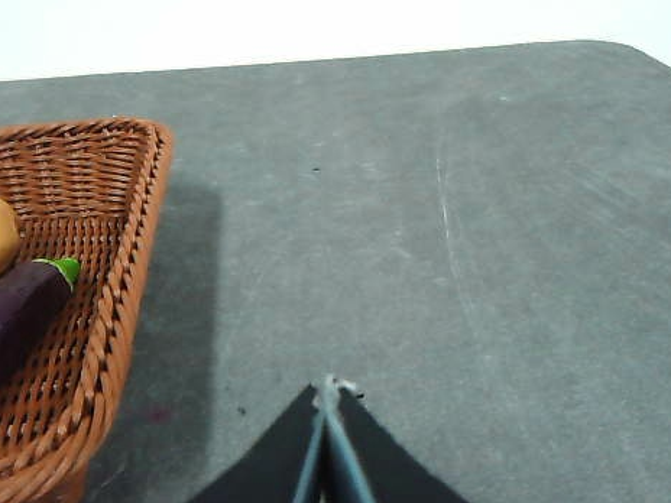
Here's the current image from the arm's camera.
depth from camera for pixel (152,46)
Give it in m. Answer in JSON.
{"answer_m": 0.700}
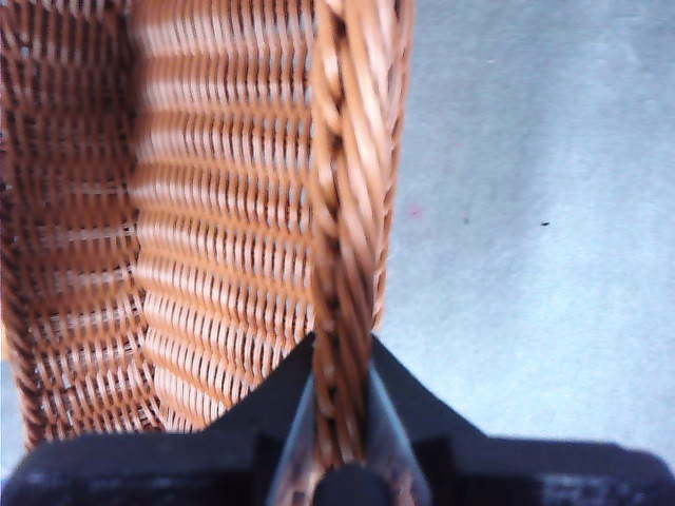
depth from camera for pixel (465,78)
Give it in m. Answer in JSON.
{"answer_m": 0.346}
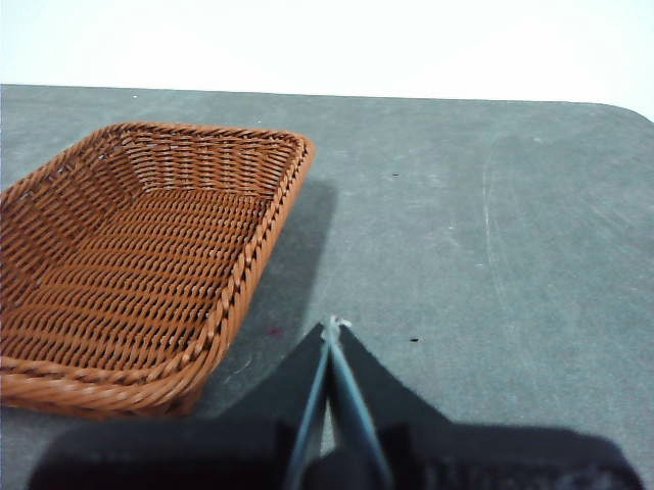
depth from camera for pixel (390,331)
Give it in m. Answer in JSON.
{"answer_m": 0.305}
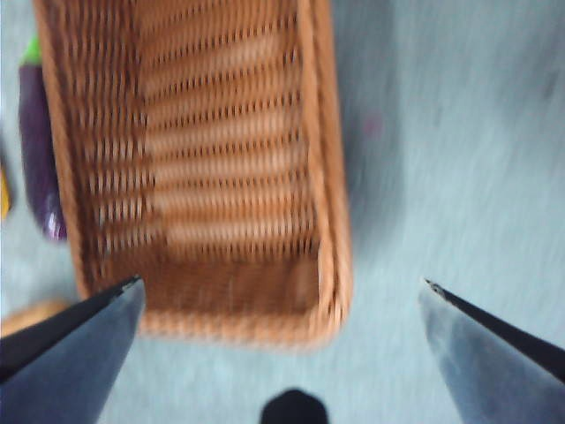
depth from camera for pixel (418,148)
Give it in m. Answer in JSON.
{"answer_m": 0.234}
